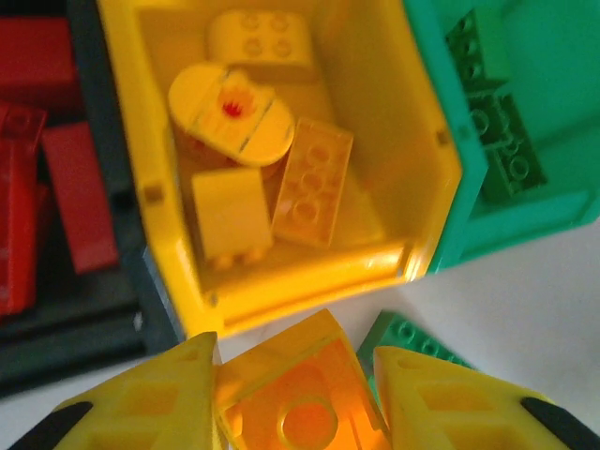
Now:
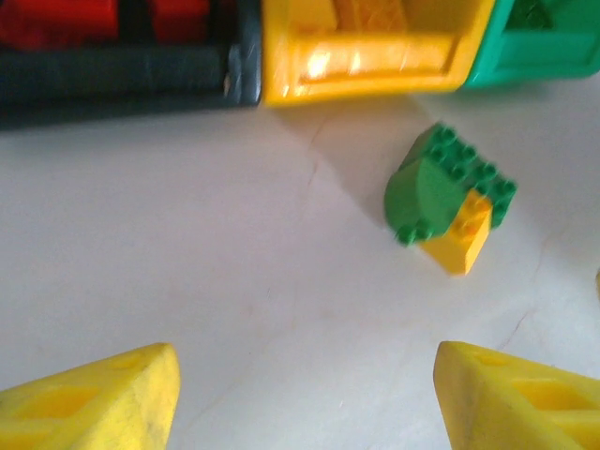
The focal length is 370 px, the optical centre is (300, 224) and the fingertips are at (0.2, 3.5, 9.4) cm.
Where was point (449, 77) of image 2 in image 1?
[405, 275]
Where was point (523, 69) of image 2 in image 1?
[495, 247]
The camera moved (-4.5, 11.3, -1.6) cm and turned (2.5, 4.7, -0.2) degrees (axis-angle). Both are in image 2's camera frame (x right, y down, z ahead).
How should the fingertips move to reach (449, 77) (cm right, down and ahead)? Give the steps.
In image 1: (405, 275)
Lens distortion: small
With the camera's turn undone = (405, 275) rotated by (-2.5, -4.7, 0.2) degrees = (373, 291)
Disparity in y = 291 - 77 = 214 px
Pixels from centre = 291 - 224 = 67 px
Depth = (focal length * move down - pixels from centre * move ahead) / disparity = (370 * 11.3 - 67 * (-1.6)) / 214 = (4181 - (-107.2)) / 214 = 4288.2 / 214 = 20.0 cm
Right of the camera = (x - centre x) * depth / focal length = (449 - 300) * 20.0 / 370 = 8.1 cm
Down from the camera = (y - centre y) * depth / focal length = (77 - 224) * 20.0 / 370 = -7.9 cm
From the fingertips = (right, down, depth) - fingertips = (8.1, -7.9, 20.0) - (0.2, 3.5, 9.4) = (7.9, -11.4, 10.6) cm
Between the fingers? no
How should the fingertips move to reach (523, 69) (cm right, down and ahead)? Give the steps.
In image 1: (495, 247)
Lens distortion: small
With the camera's turn undone = (495, 247) rotated by (-2.5, -4.7, 0.2) degrees = (458, 263)
Disparity in y = 263 - 69 = 194 px
Pixels from centre = 263 - 224 = 39 px
Depth = (focal length * move down - pixels from centre * move ahead) / disparity = (370 * 11.3 - 39 * (-1.6)) / 194 = (4181 - (-62.4)) / 194 = 4243.4 / 194 = 21.9 cm
Right of the camera ~ 13.4 cm
Down from the camera ~ -9.3 cm
From the fingertips = (right, down, depth) - fingertips = (13.4, -9.3, 21.9) - (0.2, 3.5, 9.4) = (13.2, -12.8, 12.5) cm
Between the fingers? no
